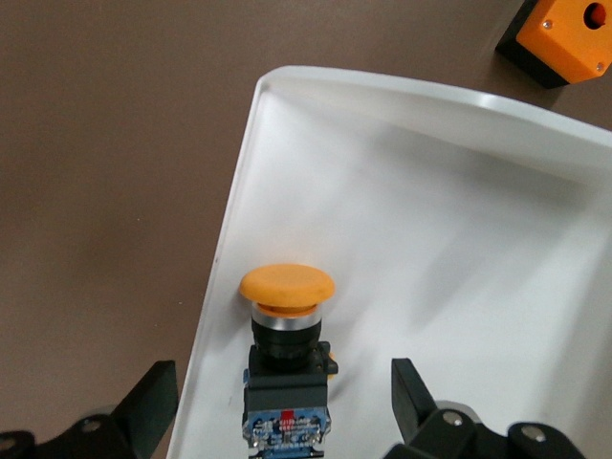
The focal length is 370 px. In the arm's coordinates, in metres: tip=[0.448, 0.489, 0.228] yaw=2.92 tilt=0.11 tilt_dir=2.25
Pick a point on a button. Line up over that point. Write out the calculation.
Button: at (285, 326)
Going straight down, the gripper lands at: (283, 365)
Offset right in the image ≈ 0.000 m
Offset up in the image ≈ 0.026 m
Image right, in the arm's axes = (cos(yaw), sin(yaw)) = (cos(2.92), sin(2.92)) = (-0.976, 0.220)
Image up, in the arm's axes = (-sin(yaw), cos(yaw)) = (-0.220, -0.976)
Move = offset right × image right + offset up × image up = 0.000 × (-0.976, 0.220) + 0.026 × (-0.220, -0.976) = (-0.006, -0.025) m
Goal = tip + move = (0.448, 0.489) + (-0.006, -0.025) = (0.442, 0.464) m
Length of the move = √((-0.006)² + (-0.025)²) = 0.026 m
Already lined up (within 0.02 m)? 0.026 ≥ 0.02, so no
